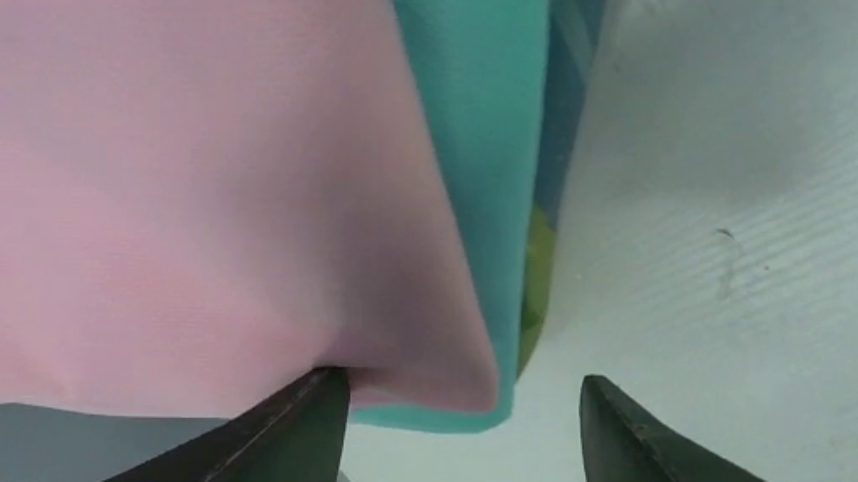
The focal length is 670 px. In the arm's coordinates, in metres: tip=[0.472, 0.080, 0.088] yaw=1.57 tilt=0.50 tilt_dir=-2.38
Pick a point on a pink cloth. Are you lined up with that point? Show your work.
Pink cloth: at (198, 210)
Spot straight below the gripper: (459, 386)
Gap right in the picture ≈ -0.039 m
Gap up in the picture ≈ 0.046 m
Picture right, in the arm's axes = (cos(yaw), sin(yaw)) = (cos(1.57), sin(1.57)) = (0.001, 1.000)
Picture up, in the arm's axes = (-sin(yaw), cos(yaw)) = (-1.000, 0.001)
Move = gap right × picture right + gap up × picture up = -0.039 × (0.001, 1.000) + 0.046 × (-1.000, 0.001) = (-0.046, -0.039) m
Target = tip + move = (0.472, 0.080) + (-0.046, -0.039) = (0.426, 0.041) m
Distance to move = √((-0.046)² + (-0.039)²) = 0.060 m
Lined up (within 0.02 m)? 0.060 ≥ 0.02, so no
